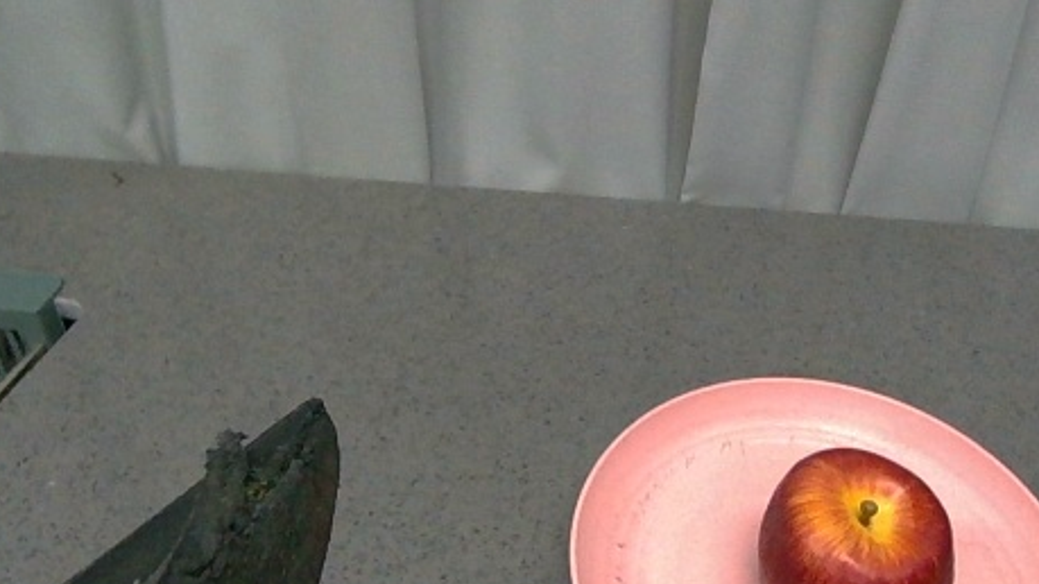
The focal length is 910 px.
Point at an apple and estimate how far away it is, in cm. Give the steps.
Pixel: (856, 539)
Edges: (759, 555), (951, 555)
Apparent size = 951 - 759 = 192 px
Real size ≈ 7.5 cm
Depth = focal length · real size / apparent size = 910 · 7.5 / 192 = 35.5 cm
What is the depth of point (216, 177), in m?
0.711
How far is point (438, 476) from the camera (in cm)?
46.0
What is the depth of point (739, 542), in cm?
42.5
